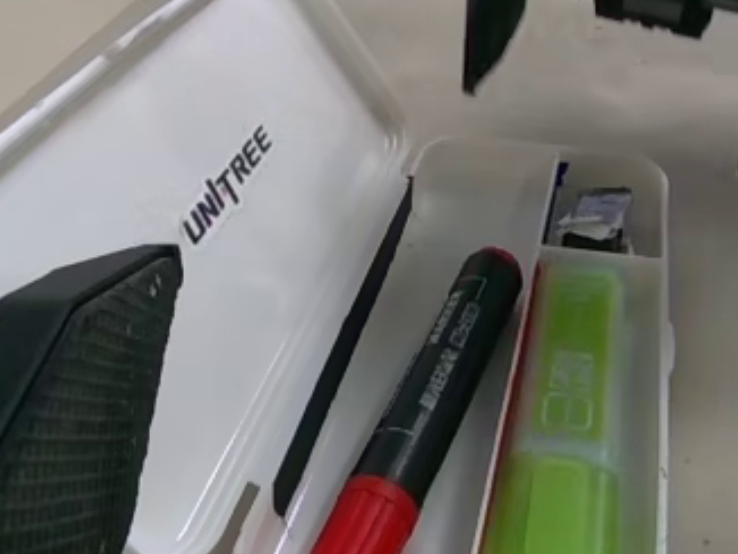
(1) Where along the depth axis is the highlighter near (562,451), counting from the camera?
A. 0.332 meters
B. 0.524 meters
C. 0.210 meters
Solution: C
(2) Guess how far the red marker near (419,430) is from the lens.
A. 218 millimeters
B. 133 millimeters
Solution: A
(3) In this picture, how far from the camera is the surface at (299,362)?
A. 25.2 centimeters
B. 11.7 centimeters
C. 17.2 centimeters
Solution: A
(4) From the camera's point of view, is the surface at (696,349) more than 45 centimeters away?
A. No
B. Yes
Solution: A
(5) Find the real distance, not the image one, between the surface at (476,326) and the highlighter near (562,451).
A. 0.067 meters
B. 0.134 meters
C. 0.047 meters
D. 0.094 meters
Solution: C
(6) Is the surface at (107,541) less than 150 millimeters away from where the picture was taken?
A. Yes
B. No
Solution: A
